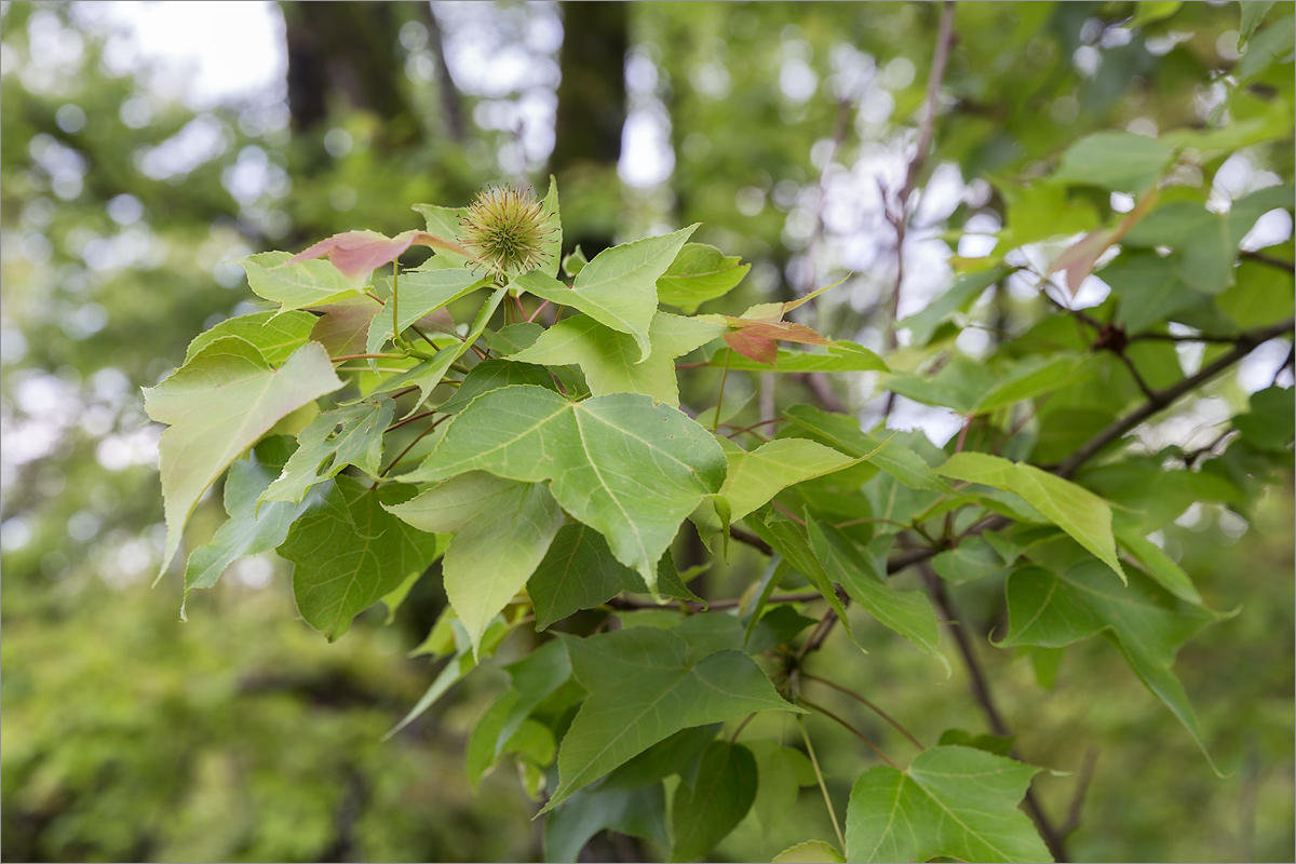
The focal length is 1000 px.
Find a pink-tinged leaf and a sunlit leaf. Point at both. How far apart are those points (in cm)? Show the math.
Pink-tinged leaf: pixel (370, 248), depth ≈ 30.4 cm
Sunlit leaf: pixel (225, 415), depth ≈ 28.4 cm
Difference across the image ≈ 6.2 cm
Depth difference = 30.4 - 28.4 = 2.0 cm
Total distance = √(difference across the image² + depth difference²) = √(6.2² + 2.0²) = 6.5 cm
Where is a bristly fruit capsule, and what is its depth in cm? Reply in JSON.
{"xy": [505, 231], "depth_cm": 34.1}
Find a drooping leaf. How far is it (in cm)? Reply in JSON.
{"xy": [590, 461], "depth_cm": 27.6}
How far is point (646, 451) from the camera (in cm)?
28.0
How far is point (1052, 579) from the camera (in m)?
0.42
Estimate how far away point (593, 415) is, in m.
0.29
